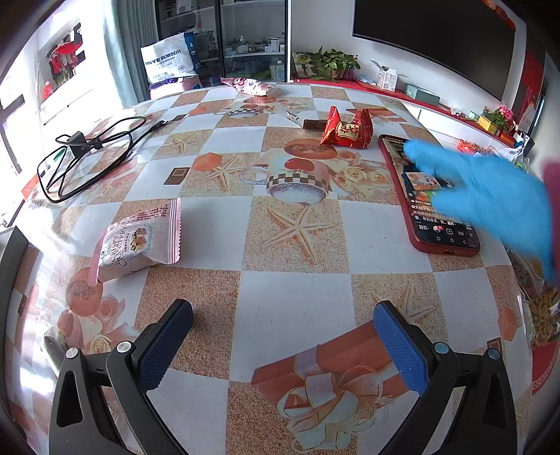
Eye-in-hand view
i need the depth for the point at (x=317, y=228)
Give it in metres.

It's about 0.169 m away.

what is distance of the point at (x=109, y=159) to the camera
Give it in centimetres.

25.0 cm.

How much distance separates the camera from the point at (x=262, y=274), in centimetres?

The point at (x=262, y=274) sits about 14.6 cm away.

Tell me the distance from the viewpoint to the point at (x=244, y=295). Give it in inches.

Its depth is about 5.4 in.

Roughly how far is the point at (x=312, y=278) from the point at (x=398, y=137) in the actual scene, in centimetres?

Just about 28.3 cm.

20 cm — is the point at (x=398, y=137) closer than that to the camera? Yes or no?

No.

